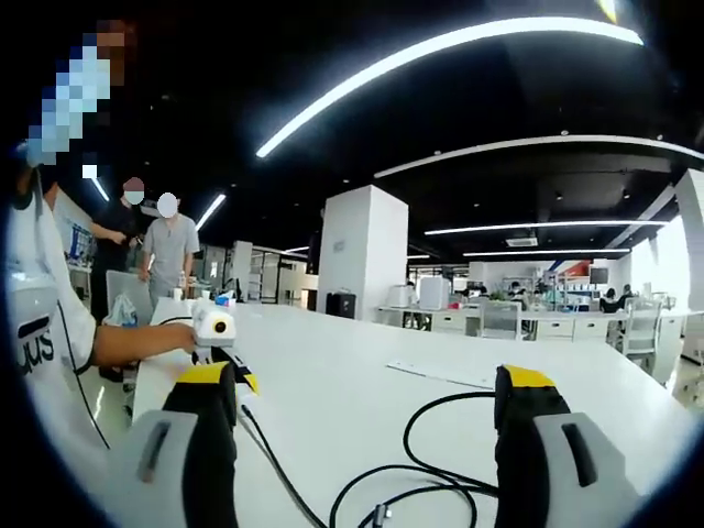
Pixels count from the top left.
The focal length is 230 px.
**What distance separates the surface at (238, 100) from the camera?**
1.76m

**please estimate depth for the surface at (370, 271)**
3.29m

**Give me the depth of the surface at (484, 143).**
2.26m

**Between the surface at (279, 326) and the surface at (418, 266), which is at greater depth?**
the surface at (418, 266)

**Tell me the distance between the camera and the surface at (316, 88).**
1.75m

